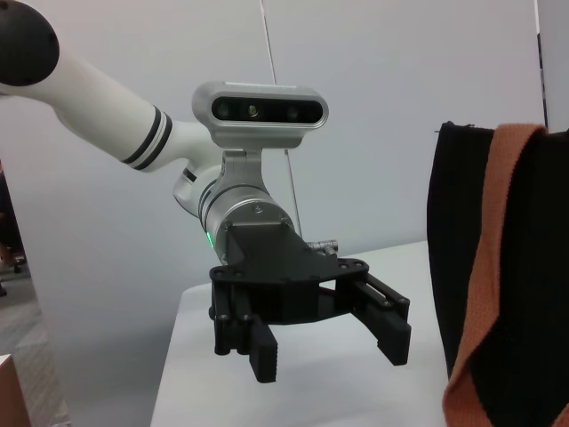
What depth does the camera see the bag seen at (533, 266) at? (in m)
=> Roughly 0.253 m from the viewpoint.
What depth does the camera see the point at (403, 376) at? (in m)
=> Roughly 0.462 m from the viewpoint.
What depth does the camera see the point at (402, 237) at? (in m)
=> Roughly 0.836 m from the viewpoint.
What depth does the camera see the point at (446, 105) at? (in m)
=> Roughly 0.805 m from the viewpoint.
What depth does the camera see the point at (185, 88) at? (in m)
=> Roughly 0.753 m from the viewpoint.
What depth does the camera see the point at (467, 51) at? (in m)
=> Roughly 0.795 m from the viewpoint.
